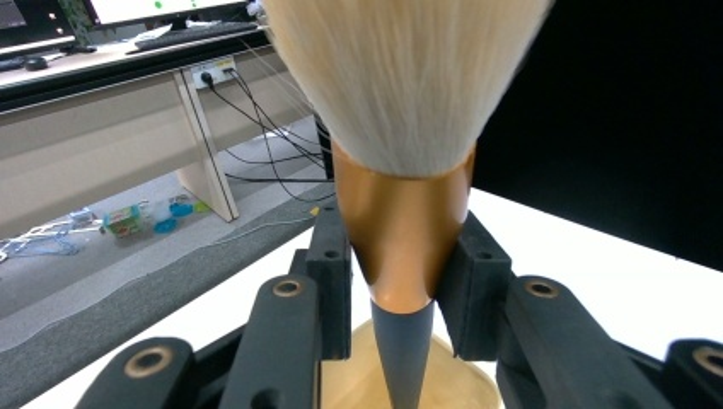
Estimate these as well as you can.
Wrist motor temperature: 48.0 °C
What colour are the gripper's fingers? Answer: Black
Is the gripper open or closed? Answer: Closed around an object
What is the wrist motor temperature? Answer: The wrist motor temperature is 48.0 °C.
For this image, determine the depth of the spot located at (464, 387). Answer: 0.180 m
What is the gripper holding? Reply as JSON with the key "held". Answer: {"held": "brush"}
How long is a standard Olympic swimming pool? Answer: A standard Olympic swimming pool is 50 metres long.
